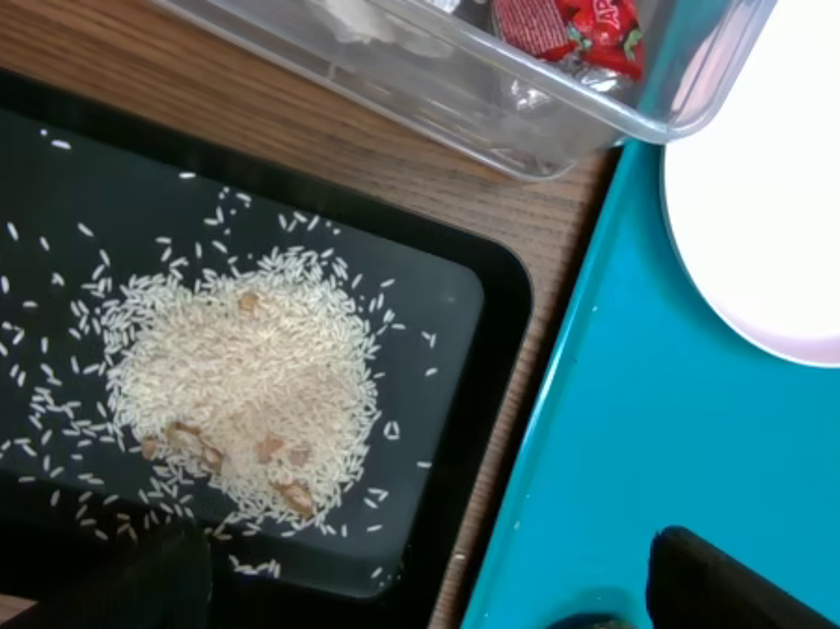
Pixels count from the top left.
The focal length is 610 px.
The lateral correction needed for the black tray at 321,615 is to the left.
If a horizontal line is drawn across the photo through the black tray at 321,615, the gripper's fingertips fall above it.
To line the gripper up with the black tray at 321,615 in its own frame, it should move 50 millimetres to the left and 162 millimetres down.
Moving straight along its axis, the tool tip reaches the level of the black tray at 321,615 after 120 millimetres.
